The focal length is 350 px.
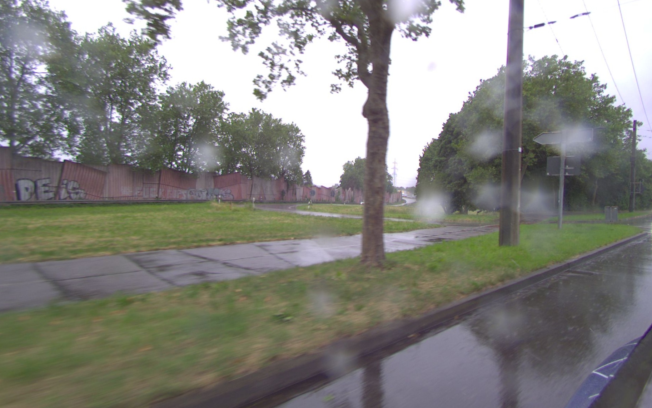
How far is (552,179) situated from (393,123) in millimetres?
45735

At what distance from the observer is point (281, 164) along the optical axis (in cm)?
7181

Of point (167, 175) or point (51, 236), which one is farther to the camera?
point (167, 175)

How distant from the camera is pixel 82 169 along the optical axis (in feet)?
115

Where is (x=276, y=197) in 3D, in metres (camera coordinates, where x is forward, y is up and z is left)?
(72.77, 1.31, 10.21)

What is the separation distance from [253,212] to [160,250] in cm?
1622

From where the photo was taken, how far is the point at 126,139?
38.6 metres

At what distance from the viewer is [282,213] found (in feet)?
79.4

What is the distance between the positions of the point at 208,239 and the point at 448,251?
6639 mm

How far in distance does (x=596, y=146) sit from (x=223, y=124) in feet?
159

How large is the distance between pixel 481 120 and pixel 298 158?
45.6 metres

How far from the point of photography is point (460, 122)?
46.7 metres

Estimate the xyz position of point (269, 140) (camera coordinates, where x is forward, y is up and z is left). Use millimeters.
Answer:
(63838, 11037, 10299)

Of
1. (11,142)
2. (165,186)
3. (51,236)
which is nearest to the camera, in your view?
(51,236)

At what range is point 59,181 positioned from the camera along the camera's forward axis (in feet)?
109

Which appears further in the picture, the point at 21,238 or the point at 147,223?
the point at 147,223

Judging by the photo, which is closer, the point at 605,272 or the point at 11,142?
the point at 605,272

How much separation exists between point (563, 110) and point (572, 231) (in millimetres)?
23794

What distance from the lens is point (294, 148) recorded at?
75744 millimetres

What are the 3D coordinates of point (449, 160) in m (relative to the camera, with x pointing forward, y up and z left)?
(48.11, 5.68, -16.68)

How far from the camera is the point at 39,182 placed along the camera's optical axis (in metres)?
31.8

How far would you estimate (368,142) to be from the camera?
21.2 feet

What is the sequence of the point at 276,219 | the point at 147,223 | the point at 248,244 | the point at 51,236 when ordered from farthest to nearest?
the point at 276,219, the point at 147,223, the point at 51,236, the point at 248,244
